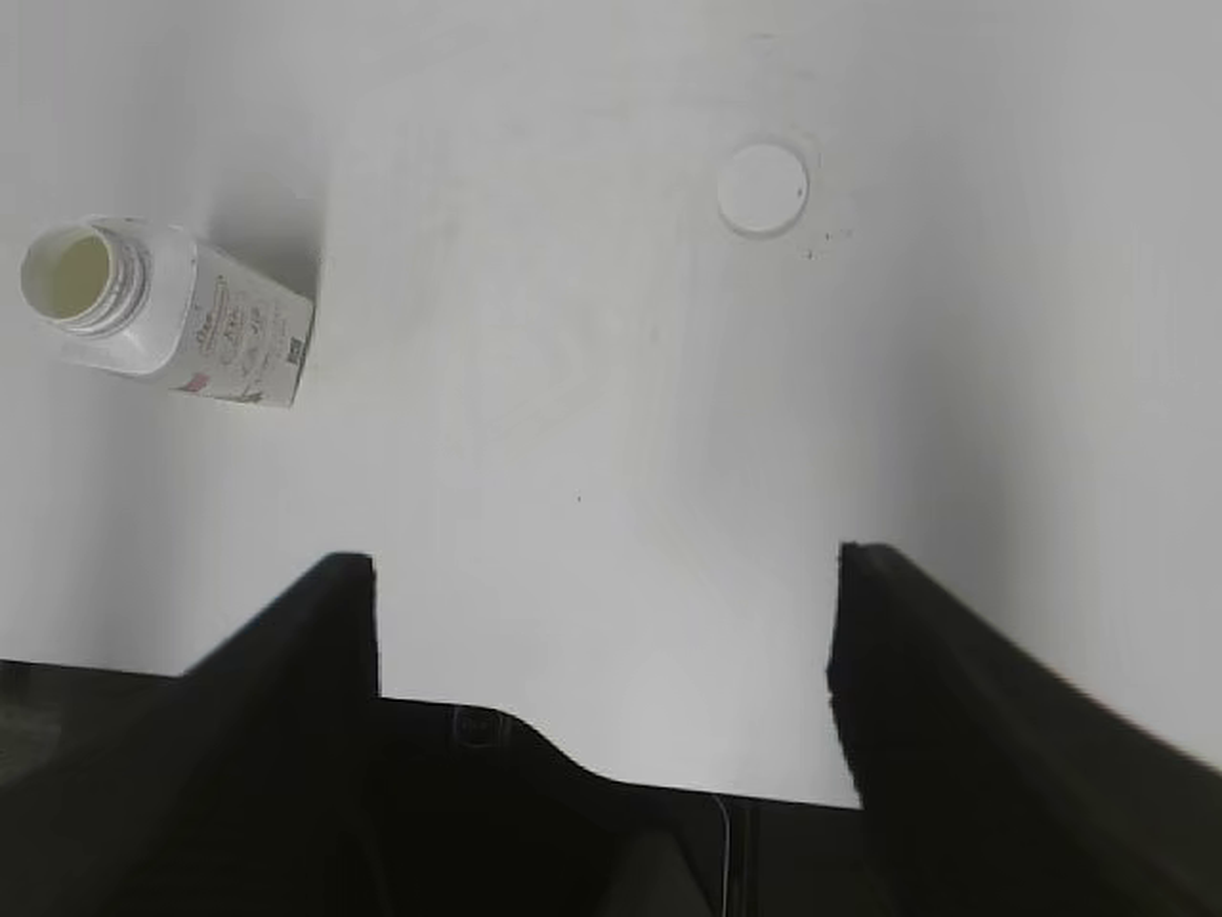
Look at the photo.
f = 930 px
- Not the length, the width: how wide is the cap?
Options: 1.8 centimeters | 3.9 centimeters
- 3.9 centimeters
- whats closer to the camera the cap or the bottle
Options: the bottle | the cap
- the bottle
